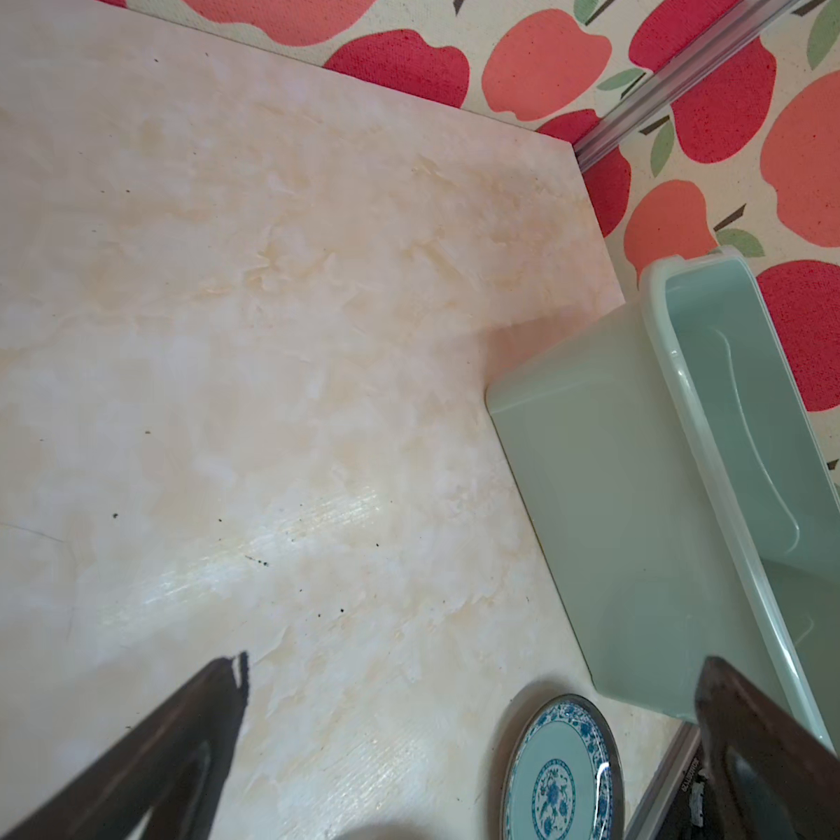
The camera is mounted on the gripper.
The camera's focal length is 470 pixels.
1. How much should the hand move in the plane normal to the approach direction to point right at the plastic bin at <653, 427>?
Right by 0.131m; down by 0.071m.
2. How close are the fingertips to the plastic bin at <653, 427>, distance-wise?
About 0.274m.
